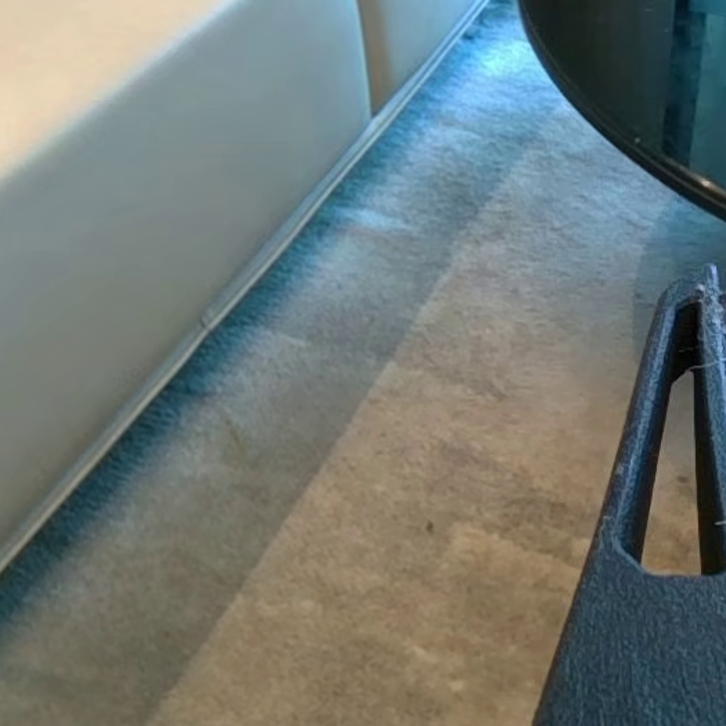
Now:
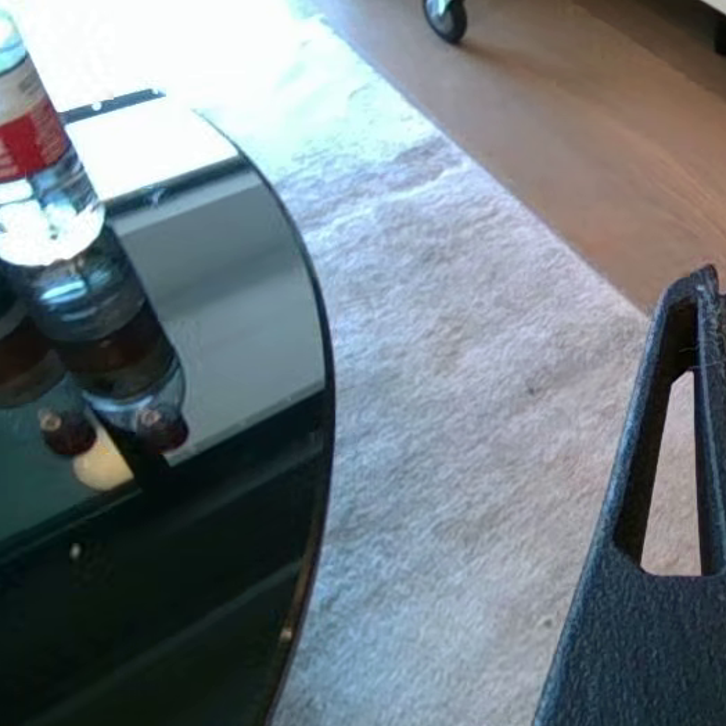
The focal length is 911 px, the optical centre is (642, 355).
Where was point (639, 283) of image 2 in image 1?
out of view
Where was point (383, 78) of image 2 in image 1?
hidden
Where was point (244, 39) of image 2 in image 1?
out of view
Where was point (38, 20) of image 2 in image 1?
out of view
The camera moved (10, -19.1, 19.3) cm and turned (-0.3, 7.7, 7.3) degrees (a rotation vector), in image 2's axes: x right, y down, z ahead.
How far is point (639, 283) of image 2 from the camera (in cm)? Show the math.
In image 1: out of view, so can't triangulate
Depth by eye ≈ 117.3 cm
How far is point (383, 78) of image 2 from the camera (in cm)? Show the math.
In image 1: hidden, so can't triangulate
Depth by eye ≈ 146.9 cm
